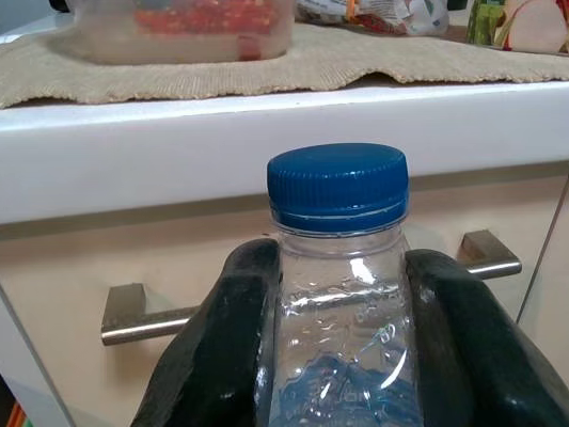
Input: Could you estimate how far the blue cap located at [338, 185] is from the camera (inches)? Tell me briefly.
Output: Roughly 3.2 inches from the viewpoint.
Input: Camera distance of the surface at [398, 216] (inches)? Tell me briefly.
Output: That's 3.5 inches.
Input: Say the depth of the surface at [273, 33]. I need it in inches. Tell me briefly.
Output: It's about 8.0 inches away.
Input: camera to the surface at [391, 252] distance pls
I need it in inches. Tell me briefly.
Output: About 3.5 inches.
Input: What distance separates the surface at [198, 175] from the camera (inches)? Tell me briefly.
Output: Around 6.3 inches.
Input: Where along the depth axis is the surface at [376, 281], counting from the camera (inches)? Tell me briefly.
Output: The surface at [376, 281] sits about 3.5 inches away.
